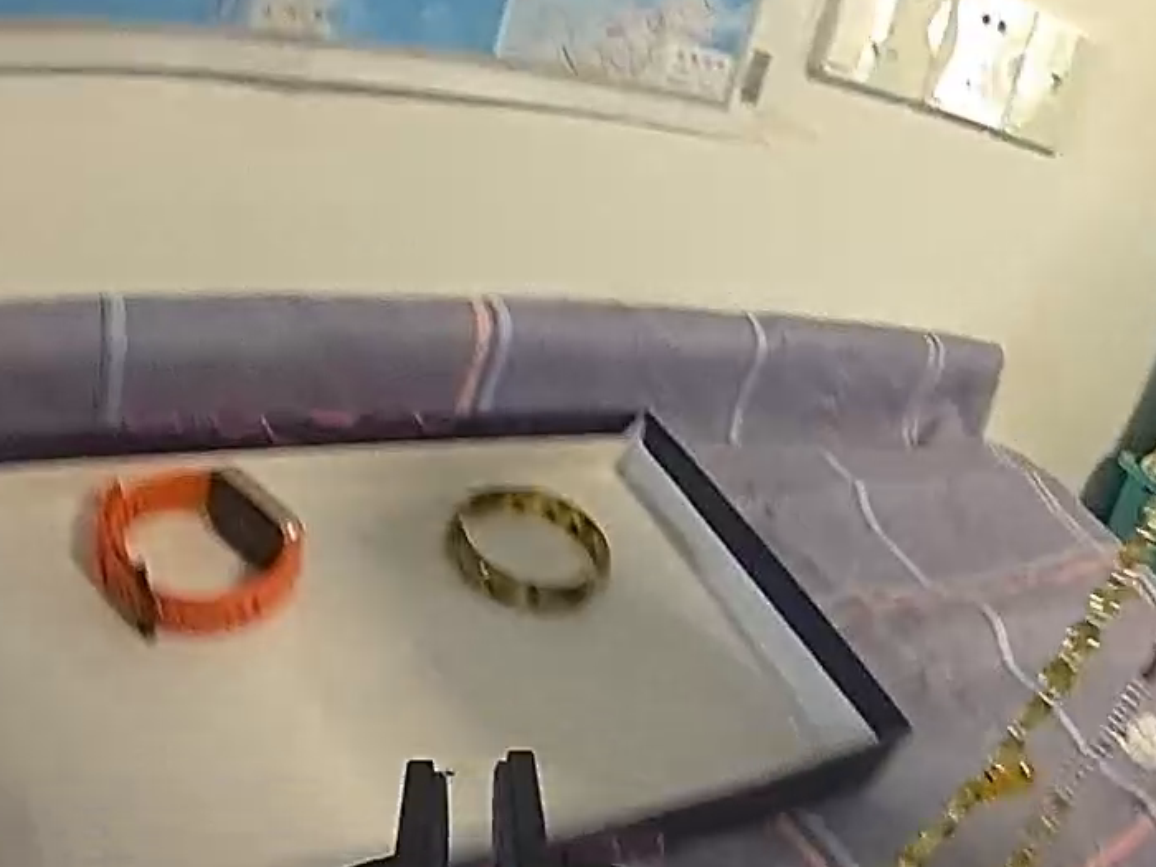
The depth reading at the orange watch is 13.2 in.
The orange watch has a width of 2.6 in.
